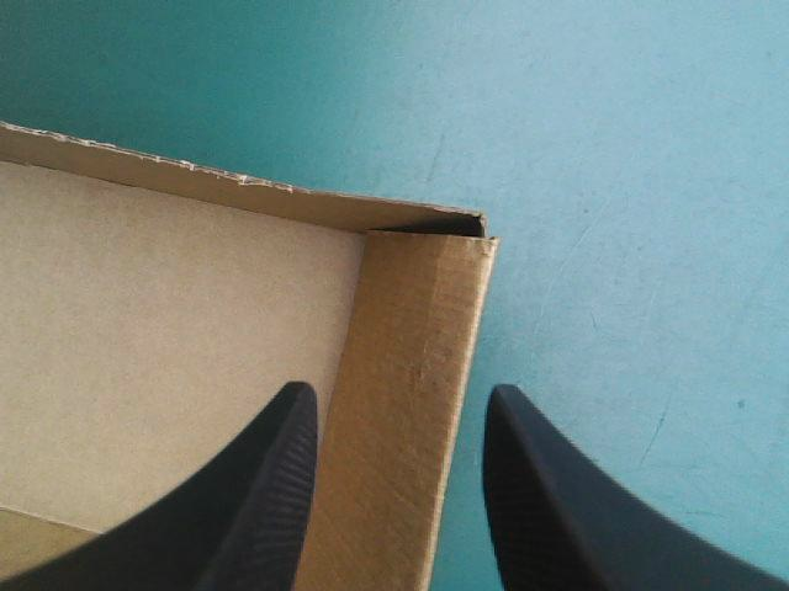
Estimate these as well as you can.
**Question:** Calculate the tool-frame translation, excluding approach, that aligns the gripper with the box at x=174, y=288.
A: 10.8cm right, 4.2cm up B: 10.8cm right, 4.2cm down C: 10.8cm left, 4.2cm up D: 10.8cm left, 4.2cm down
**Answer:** D

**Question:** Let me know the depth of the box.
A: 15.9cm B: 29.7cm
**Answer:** B

